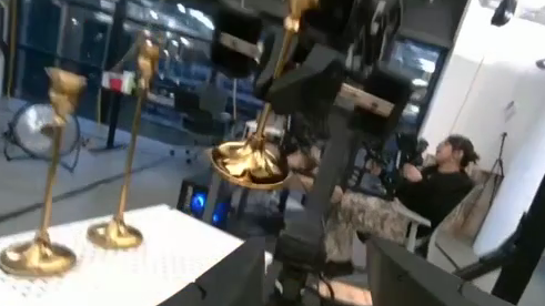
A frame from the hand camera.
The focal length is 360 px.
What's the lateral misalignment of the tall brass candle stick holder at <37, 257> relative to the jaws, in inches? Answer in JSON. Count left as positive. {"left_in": 11}
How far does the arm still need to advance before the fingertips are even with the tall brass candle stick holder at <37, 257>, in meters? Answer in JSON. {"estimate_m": 0.23}
